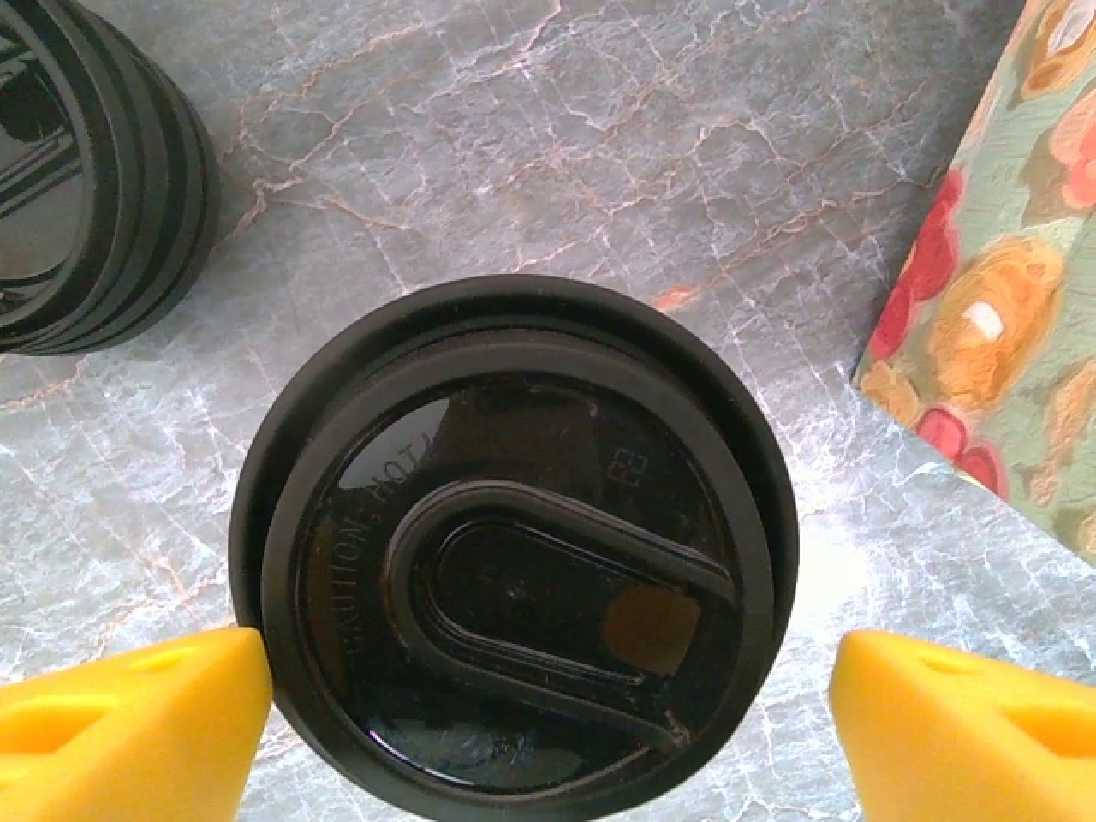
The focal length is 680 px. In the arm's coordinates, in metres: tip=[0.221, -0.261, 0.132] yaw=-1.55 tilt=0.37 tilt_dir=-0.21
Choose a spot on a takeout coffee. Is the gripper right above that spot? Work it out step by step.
Takeout coffee: at (516, 547)
Where the gripper would land: (546, 650)
Gap right in the image ≈ -0.004 m
Gap up in the image ≈ 0.015 m
Image right, in the arm's axes = (cos(yaw), sin(yaw)) = (cos(-1.55), sin(-1.55)) = (0.021, -1.000)
Image up, in the arm's axes = (-sin(yaw), cos(yaw)) = (1.000, 0.021)
Move = gap right × image right + gap up × image up = -0.004 × (0.021, -1.000) + 0.015 × (1.000, 0.021) = (0.015, 0.004) m
Goal = tip + move = (0.221, -0.261) + (0.015, 0.004) = (0.236, -0.257) m
Length of the move = √(0.015² + 0.004²) = 0.016 m
Lined up (within 0.02 m)? 0.016 < 0.02, so yes
